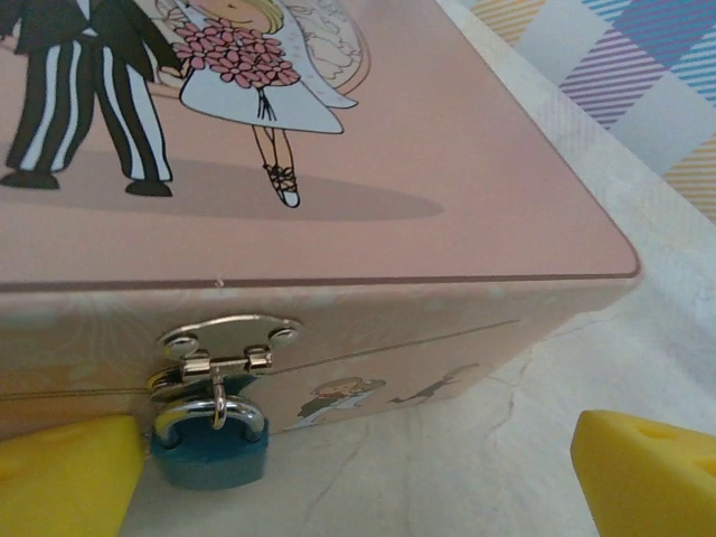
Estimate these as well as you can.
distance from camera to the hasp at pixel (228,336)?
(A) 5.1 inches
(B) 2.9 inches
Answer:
(B) 2.9 inches
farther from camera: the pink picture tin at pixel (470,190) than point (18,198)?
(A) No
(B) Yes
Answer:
(B) Yes
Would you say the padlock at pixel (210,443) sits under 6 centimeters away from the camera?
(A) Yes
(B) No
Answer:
(B) No
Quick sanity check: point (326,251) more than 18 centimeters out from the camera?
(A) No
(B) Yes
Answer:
(A) No
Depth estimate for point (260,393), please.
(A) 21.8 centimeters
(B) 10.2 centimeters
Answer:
(B) 10.2 centimeters
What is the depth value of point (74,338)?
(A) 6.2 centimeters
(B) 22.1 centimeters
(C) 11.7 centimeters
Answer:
(A) 6.2 centimeters
